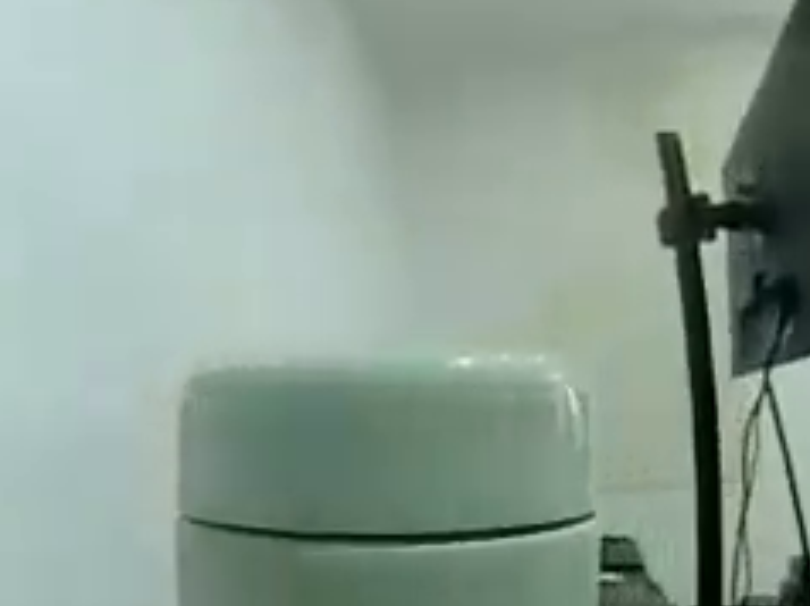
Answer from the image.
The longest measurement of the rounded lid is around 0.048 meters.
A grasp on the rounded lid requires a jaw opening of about 0.018 meters.
From where the picture was taken, the rounded lid is about 0.074 meters away.
